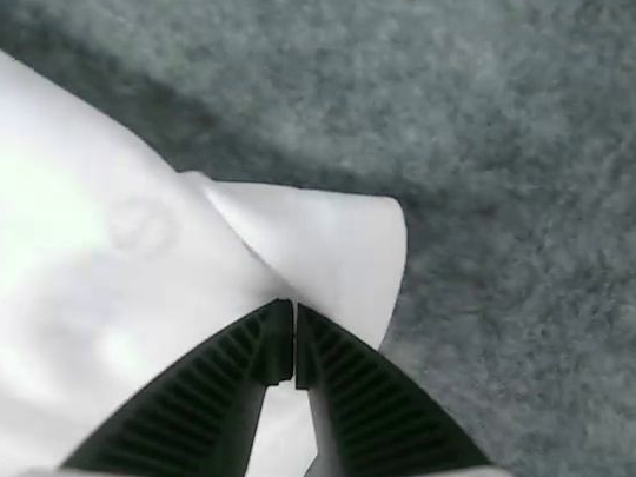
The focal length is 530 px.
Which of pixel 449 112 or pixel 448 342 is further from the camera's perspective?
pixel 448 342

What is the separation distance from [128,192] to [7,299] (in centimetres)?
4.1

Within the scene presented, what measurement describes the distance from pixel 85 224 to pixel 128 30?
0.044 metres

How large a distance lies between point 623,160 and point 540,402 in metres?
0.072

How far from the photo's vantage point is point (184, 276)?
5.09 inches

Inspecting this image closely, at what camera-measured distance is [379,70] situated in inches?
4.74

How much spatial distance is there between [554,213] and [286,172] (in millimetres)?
69

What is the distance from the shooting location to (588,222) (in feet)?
0.444

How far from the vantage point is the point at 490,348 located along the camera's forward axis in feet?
0.480

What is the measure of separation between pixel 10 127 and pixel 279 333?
74mm

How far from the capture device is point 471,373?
5.87 inches

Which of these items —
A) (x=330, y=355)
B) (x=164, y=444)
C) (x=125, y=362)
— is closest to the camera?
(x=164, y=444)

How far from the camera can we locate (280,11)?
11.6 cm

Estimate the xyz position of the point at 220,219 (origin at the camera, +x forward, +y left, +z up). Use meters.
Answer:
(0.124, 0.023, 0.004)

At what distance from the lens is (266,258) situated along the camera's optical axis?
12.6 centimetres

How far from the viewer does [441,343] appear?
0.145 meters

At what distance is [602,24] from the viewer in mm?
119

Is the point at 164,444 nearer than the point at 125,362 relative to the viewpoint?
Yes

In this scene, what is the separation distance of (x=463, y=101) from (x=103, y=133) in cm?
8.2

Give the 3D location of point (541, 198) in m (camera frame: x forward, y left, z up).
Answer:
(0.133, -0.056, 0.010)

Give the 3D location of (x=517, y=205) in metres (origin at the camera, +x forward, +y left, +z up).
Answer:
(0.133, -0.050, 0.008)

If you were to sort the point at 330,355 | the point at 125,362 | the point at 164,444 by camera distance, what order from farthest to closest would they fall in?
the point at 125,362 > the point at 330,355 > the point at 164,444

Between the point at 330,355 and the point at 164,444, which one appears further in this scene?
the point at 330,355
